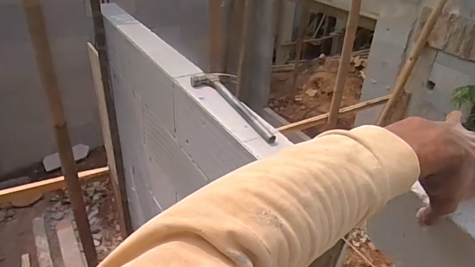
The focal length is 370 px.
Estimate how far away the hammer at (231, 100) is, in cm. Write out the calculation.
Edges: (190, 76), (275, 139)
Physical size across the view ≈ 25.6 cm
Size in pixels = sqrt((275 - 190)^2 + (139 - 76)^2) = 106 px
Depth = focal length * physical size / size in pixels = 370 * 25.6 / 106 = 89.4 cm
